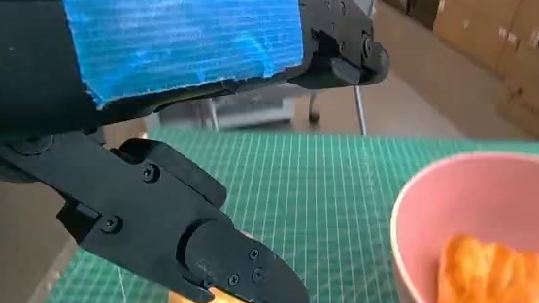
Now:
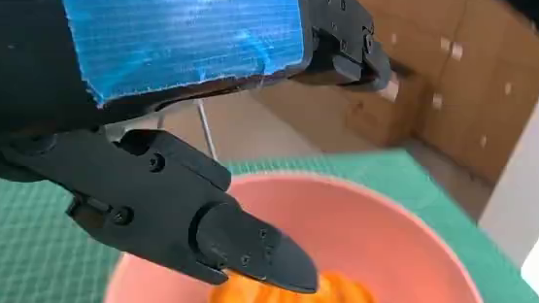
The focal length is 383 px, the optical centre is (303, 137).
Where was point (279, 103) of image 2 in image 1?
[425, 84]
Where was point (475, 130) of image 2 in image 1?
out of view
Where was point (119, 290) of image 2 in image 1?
[395, 229]
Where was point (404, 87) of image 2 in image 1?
out of view
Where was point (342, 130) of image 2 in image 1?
[494, 117]
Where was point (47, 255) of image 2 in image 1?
[283, 196]
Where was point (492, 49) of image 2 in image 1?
out of view
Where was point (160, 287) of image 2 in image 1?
[409, 235]
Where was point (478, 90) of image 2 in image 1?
out of view
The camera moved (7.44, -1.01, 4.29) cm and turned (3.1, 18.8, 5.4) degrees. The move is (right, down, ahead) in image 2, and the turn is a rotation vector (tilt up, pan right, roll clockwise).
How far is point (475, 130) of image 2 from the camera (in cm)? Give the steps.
Match in image 1: out of view, so can't triangulate
Depth by eye ≈ 167.9 cm
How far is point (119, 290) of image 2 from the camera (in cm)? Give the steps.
Match in image 1: (395, 229)
Lens distortion: small
Without the rotation = (395, 229) rotated by (-3.1, -18.8, -5.4) degrees = (277, 245)
Shift in x = 277 - 119 = 158 px
Pixels from centre = 277 - 303 = -26 px
Depth = (focal length × move right - pixels from centre × move ahead) / shift = (383 × 7.44 - (-26) × 4.29) / 158 = (2849.52 - (-111.54)) / 158 = 2961.06 / 158 = 18.7 cm
